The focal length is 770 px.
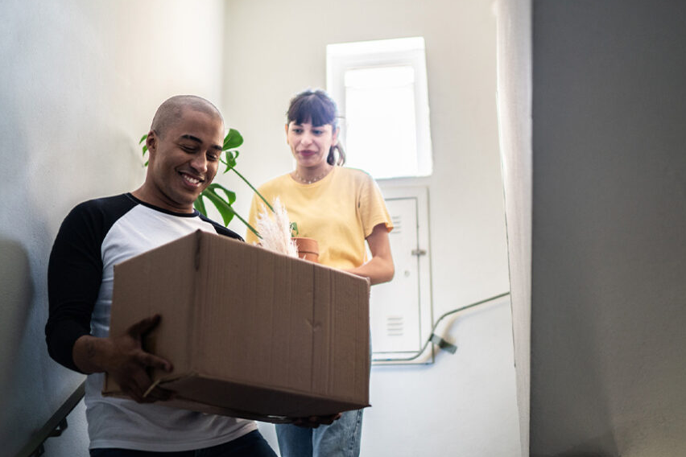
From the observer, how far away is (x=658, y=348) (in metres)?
1.87

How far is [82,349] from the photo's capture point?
1.28 m

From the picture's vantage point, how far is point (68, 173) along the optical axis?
2.04 metres

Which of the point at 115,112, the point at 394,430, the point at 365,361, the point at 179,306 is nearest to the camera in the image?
the point at 179,306

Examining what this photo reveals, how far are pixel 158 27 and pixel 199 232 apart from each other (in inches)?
76.4

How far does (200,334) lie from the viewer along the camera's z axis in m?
1.11

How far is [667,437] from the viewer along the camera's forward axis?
2.02 meters

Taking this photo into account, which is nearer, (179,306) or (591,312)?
(179,306)

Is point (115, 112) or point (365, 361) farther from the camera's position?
point (115, 112)

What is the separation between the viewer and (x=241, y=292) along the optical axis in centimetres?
117

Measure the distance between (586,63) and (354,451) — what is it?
44.4 inches

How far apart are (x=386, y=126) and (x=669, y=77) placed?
2.27 m

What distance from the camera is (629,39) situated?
1561mm

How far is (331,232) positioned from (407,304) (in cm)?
126

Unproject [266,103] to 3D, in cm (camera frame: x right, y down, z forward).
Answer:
(-38, -62, 381)

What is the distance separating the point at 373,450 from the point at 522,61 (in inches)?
85.2

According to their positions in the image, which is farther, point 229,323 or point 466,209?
point 466,209

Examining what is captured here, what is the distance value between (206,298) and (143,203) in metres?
0.57

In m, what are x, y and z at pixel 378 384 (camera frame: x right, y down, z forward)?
(0.15, 0.69, 3.37)

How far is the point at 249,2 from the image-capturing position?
3977 millimetres

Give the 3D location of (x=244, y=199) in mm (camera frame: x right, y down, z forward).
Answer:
(-476, -142, 3709)

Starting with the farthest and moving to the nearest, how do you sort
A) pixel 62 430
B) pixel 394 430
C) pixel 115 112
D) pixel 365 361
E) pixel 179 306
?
pixel 394 430 > pixel 115 112 > pixel 62 430 > pixel 365 361 > pixel 179 306

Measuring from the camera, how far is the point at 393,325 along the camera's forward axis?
11.3 ft
